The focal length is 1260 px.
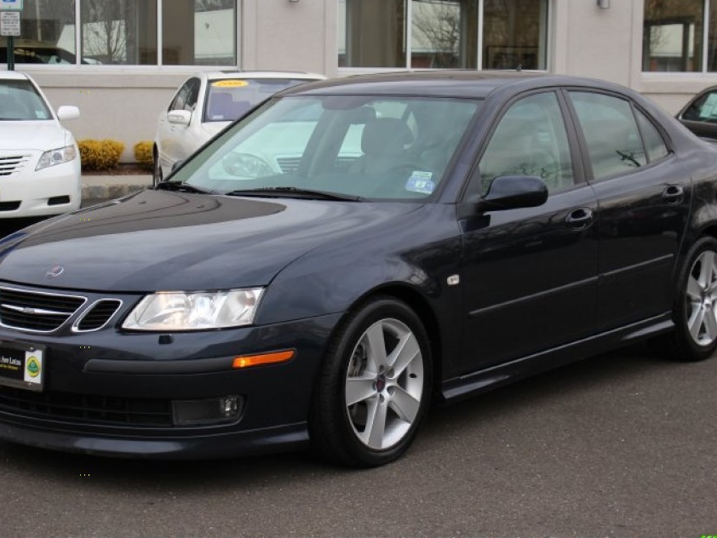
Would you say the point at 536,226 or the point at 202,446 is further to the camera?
the point at 536,226

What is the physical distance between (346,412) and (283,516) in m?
0.54

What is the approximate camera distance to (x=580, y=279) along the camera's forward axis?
5786 mm

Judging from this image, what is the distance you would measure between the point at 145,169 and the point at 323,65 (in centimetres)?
331

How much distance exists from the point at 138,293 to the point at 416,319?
1.13m

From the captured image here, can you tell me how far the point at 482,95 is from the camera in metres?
5.66

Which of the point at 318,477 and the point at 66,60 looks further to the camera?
the point at 66,60

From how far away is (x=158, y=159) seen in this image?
1350 centimetres

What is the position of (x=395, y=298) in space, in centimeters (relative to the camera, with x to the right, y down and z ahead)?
(14, 11, 493)

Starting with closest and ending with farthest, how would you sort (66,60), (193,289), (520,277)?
(193,289) < (520,277) < (66,60)

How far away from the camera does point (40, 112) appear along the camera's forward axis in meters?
12.2

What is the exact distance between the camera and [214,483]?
4.65 meters

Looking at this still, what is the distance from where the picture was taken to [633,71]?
19.7m

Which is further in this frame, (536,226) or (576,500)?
(536,226)

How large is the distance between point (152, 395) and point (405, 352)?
1.07 m

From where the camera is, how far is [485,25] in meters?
19.5

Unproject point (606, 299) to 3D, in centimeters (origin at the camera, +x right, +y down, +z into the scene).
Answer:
(118, 14, 599)

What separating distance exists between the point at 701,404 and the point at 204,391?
2.60 metres

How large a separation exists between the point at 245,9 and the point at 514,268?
1337cm

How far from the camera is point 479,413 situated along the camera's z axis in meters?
5.69

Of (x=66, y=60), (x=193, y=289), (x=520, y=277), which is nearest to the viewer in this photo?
(x=193, y=289)

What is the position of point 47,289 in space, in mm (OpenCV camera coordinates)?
(-1133, 73, 4580)

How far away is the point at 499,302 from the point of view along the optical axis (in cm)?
535
